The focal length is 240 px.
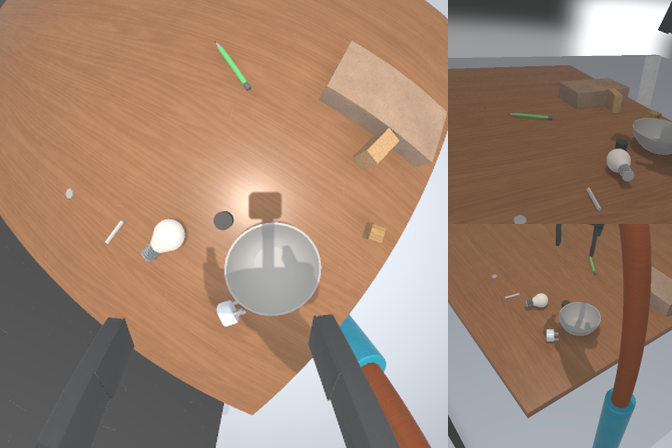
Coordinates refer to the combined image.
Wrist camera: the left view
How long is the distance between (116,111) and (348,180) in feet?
1.49

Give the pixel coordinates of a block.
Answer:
(374, 232)

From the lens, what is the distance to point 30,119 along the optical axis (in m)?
0.45

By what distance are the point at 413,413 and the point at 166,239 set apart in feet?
8.09

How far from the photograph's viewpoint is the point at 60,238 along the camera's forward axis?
0.46 meters

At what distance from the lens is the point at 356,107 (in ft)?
1.03

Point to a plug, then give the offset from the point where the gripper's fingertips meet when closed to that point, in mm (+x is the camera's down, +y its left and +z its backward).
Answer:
(229, 313), offset (90, -11, -267)

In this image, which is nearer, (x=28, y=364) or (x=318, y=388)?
(x=28, y=364)

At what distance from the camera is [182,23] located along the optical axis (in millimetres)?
384

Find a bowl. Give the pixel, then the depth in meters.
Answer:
(272, 268), 0.395 meters

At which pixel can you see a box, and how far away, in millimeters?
[376,148], 300 millimeters

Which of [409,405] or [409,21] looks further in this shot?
[409,405]

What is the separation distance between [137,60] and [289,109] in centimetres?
32.8

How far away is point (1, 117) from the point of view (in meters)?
0.47

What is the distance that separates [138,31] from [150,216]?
0.41 meters

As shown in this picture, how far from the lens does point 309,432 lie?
1290mm

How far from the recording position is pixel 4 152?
474 mm

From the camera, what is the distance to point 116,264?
43.9cm

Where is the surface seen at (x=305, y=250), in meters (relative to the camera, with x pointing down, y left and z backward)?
(0.041, -0.126, -0.364)

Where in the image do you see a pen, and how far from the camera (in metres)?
(234,67), 0.370 metres

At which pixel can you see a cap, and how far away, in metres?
(223, 219), 0.377 metres

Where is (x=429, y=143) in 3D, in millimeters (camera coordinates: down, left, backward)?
(-135, -343, -288)
